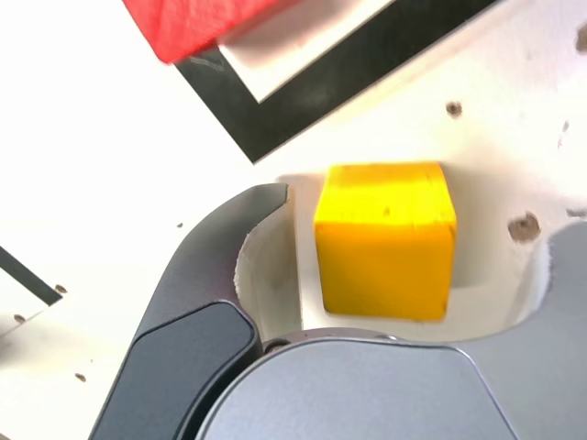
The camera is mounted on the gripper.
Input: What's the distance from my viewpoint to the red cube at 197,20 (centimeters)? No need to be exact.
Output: 8 cm
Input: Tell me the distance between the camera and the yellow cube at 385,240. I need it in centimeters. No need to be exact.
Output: 10 cm
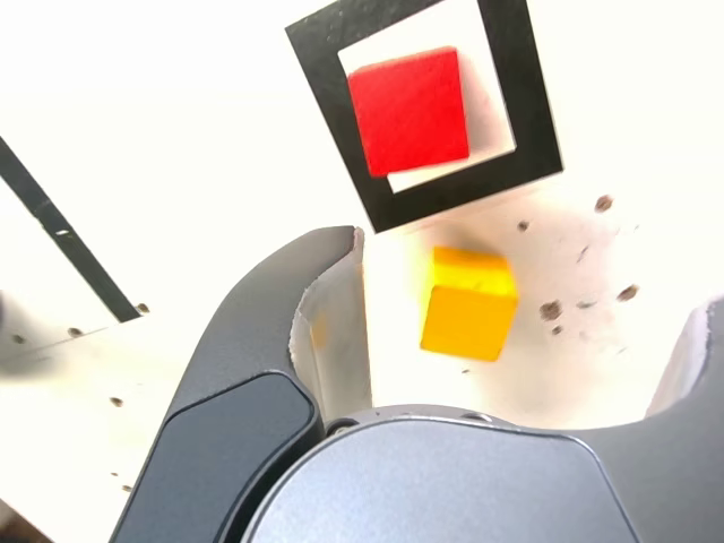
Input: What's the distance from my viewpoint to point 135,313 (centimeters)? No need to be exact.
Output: 29 cm
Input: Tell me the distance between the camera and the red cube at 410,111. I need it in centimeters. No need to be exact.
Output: 17 cm
